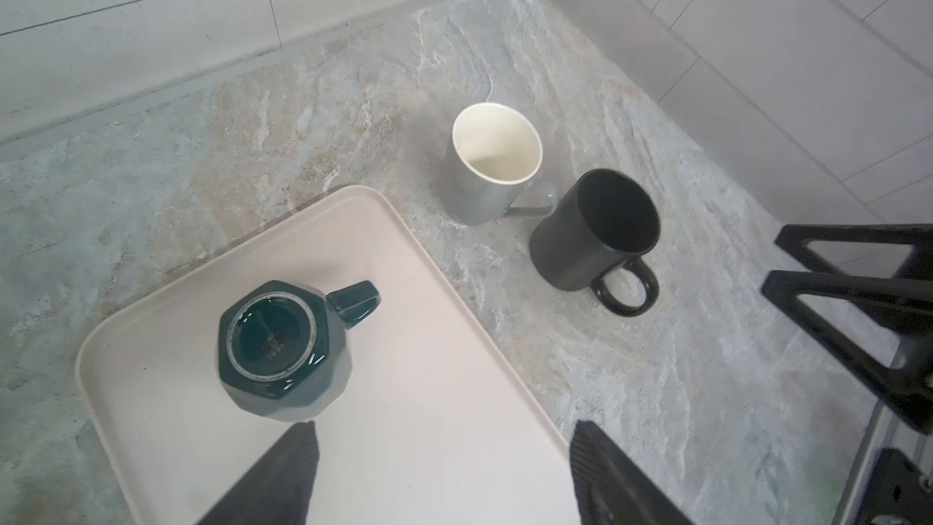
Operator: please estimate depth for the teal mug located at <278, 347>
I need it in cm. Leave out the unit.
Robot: 20.0
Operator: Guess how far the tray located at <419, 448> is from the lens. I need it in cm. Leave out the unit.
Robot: 29.1
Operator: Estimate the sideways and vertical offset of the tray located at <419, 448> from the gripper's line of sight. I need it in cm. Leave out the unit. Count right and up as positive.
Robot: (-2.1, -19.2)
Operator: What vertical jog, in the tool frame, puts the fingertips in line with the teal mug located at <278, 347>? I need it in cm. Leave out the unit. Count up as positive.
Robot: -5.8
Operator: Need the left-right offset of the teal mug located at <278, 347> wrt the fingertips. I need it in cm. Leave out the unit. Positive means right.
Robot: -9.3
